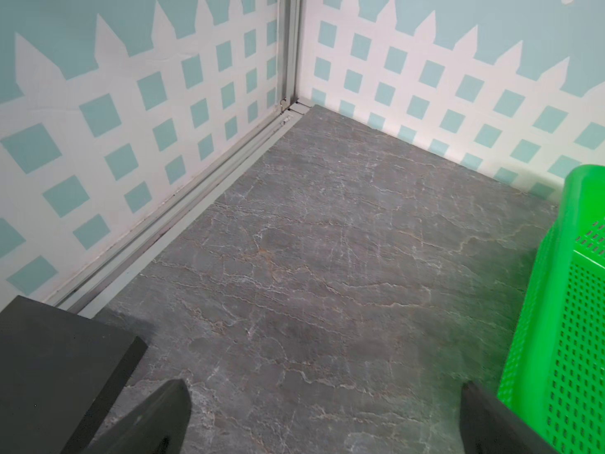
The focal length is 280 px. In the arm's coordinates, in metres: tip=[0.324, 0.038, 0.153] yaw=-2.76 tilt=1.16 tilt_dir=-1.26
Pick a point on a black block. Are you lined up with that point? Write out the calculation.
Black block: pixel (19, 364)
Spot straight below the gripper: (287, 444)
Error right in the picture ≈ -0.185 m
Error up in the picture ≈ 0.039 m
Picture right, in the arm's axes = (cos(yaw), sin(yaw)) = (cos(-2.76), sin(-2.76)) = (-0.928, -0.372)
Picture up, in the arm's axes = (-sin(yaw), cos(yaw)) = (0.372, -0.928)
Move = error right × picture right + error up × picture up = -0.185 × (-0.928, -0.372) + 0.039 × (0.372, -0.928) = (0.186, 0.033) m
Target = tip + move = (0.324, 0.038) + (0.186, 0.033) = (0.510, 0.071) m
Length of the move = √(0.186² + 0.033²) = 0.189 m
Lined up (within 0.02 m)? 0.189 ≥ 0.02, so no
